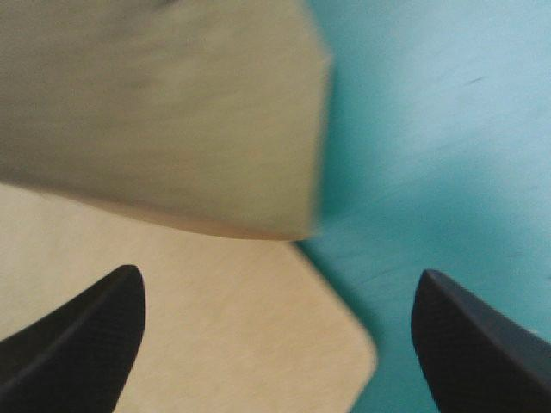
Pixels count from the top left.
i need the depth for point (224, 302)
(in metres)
About 0.271 m
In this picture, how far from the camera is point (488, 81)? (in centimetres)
About 20.8 cm
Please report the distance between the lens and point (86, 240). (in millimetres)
About 317 mm
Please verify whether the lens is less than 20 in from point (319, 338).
Yep
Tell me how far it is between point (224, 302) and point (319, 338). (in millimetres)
About 65 mm
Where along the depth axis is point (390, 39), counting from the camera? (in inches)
About 8.9 in
